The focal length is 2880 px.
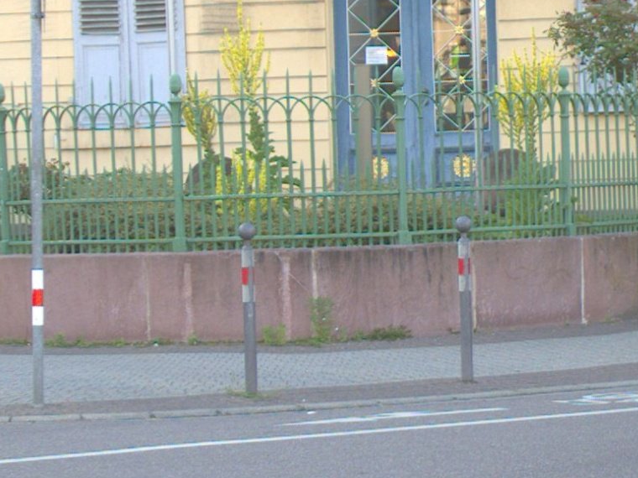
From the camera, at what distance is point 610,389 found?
16.8m

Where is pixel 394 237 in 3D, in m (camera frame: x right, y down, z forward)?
(0.53, -0.01, 20.47)

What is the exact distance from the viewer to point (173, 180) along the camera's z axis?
2281 centimetres

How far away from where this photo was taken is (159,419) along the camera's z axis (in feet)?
50.7

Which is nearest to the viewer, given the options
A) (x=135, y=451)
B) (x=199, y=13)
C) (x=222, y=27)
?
(x=135, y=451)

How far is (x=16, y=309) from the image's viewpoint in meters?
20.9

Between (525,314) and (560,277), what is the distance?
429 millimetres

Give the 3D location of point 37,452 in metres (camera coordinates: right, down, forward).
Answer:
(-1.36, 1.02, 13.88)

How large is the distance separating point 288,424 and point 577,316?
594 cm

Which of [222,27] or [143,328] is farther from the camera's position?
[222,27]

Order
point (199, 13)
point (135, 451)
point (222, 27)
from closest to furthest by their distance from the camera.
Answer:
1. point (135, 451)
2. point (199, 13)
3. point (222, 27)

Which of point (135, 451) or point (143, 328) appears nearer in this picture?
point (135, 451)

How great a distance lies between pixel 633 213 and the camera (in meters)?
21.6

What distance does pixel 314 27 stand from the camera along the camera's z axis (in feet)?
88.6

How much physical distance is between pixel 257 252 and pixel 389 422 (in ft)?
16.6

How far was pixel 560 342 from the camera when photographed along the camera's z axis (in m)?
19.5

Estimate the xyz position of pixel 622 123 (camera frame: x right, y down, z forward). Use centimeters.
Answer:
(277, -105, 2625)

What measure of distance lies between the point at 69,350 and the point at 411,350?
7.70 ft

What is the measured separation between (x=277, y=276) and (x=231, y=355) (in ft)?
3.77

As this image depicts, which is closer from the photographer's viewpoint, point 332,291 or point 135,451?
point 135,451

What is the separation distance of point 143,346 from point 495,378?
3150 mm

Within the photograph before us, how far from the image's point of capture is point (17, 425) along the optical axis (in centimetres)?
1530

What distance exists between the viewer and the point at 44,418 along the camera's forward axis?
51.1 feet
